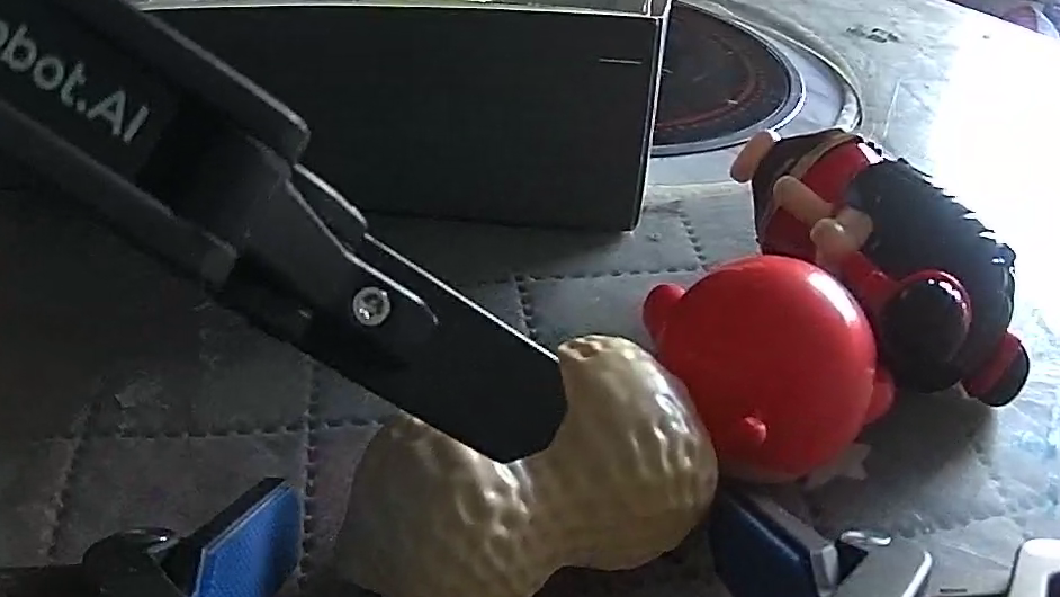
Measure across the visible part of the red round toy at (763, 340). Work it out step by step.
Physical size ≈ 4.7 cm
Edge pixels: (734, 261), (814, 479)
Size in pixels = √((814 − 734)² + (479 − 261)²) = 232 px
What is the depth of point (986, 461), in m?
0.188
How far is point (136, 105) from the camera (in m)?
0.073
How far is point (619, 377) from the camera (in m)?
0.135
